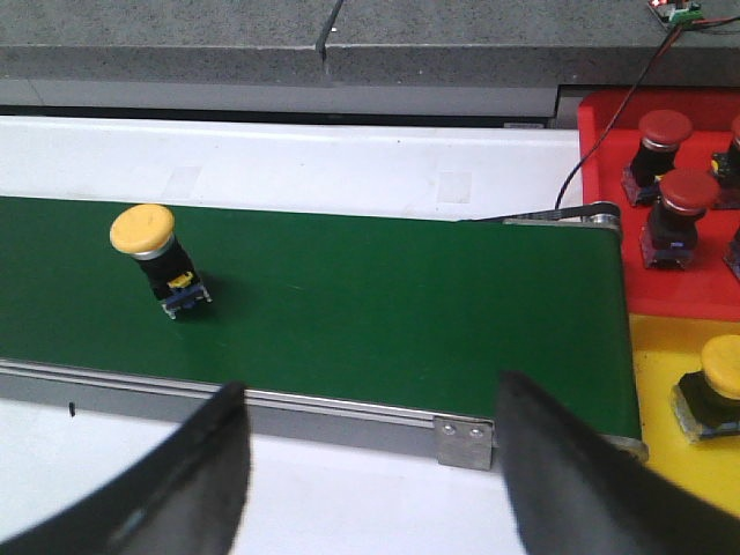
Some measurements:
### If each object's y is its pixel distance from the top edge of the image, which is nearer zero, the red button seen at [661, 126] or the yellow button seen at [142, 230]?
the red button

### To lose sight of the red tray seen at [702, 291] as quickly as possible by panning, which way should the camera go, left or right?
left

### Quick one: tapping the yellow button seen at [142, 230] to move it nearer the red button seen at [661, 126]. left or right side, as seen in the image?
left

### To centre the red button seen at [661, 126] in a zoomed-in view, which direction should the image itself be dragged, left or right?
left

